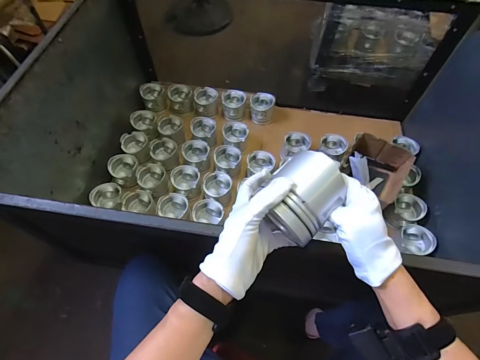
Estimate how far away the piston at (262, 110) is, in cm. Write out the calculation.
Edges: (262, 92), (262, 124)
Actual span ≈ 12.6 cm
Span in pixels = 124 - 92 = 32 px
Focal length ≈ 290 px
Distance = focal length · actual span / span in pixels = 290 · 12.6 / 32 = 114.2 cm
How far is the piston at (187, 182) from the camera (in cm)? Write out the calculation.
Edges: (188, 165), (188, 199)
Actual span ≈ 11.3 cm
Span in pixels = 199 - 165 = 34 px
Distance = focal length · actual span / span in pixels = 290 · 11.3 / 34 = 96.4 cm
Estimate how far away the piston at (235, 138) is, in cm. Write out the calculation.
Edges: (241, 122), (241, 151)
Actual span ≈ 10.8 cm
Span in pixels = 151 - 122 = 29 px
Distance = focal length · actual span / span in pixels = 290 · 10.8 / 29 = 108.0 cm
